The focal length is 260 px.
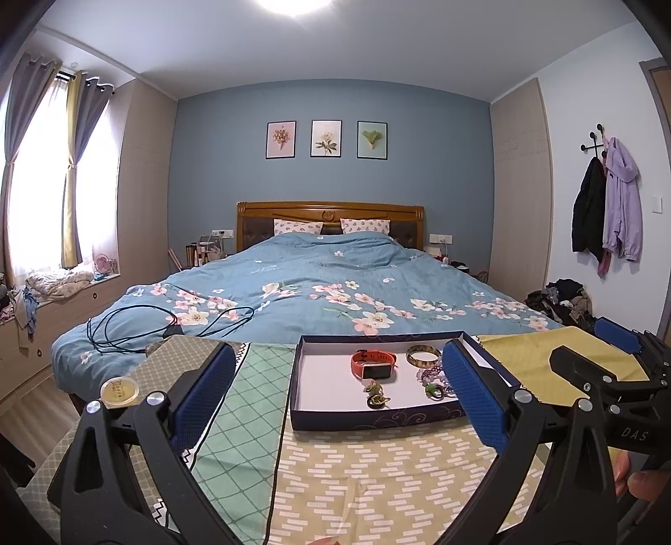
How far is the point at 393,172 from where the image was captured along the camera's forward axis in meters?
2.399

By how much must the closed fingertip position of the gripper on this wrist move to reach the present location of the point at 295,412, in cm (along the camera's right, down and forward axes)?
(-4.5, 11.5, 10.9)

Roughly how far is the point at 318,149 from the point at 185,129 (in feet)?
5.380

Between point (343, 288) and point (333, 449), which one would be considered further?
point (343, 288)

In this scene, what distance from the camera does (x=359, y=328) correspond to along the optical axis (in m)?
0.656

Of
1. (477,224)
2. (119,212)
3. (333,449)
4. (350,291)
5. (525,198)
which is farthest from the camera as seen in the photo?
(477,224)

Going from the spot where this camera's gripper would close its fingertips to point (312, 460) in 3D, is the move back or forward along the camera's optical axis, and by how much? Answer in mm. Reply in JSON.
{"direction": "forward", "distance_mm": 74}

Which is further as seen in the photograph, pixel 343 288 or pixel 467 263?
pixel 467 263

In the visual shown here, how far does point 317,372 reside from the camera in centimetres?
36.7

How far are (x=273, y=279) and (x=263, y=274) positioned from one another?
0.385 ft

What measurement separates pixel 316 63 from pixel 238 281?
2.168m

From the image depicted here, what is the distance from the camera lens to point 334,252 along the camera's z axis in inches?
76.90

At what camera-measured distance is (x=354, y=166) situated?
239.1 cm

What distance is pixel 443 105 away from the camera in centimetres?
223.6

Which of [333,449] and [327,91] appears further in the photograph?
[327,91]

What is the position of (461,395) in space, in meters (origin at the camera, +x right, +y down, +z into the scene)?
(0.050, 0.052, 0.088)

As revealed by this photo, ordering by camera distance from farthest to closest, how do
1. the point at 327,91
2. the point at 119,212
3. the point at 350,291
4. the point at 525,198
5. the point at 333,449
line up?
the point at 327,91 > the point at 525,198 > the point at 119,212 > the point at 350,291 > the point at 333,449

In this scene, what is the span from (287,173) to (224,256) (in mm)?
1050

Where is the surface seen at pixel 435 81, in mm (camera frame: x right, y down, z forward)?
(1021, -1977, 2028)

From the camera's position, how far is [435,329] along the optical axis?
0.695 m

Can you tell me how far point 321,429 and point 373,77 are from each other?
2.921 metres

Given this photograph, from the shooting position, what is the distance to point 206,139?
232.1 cm

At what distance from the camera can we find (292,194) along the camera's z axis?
244.6 cm

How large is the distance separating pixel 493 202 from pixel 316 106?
2.168 metres

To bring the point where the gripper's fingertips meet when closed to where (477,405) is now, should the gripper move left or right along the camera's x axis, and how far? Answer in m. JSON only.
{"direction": "right", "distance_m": 0.050}

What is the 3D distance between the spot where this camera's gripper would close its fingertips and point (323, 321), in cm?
55.1

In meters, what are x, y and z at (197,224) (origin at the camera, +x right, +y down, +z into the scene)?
(-1.545, -0.500, 2.498)
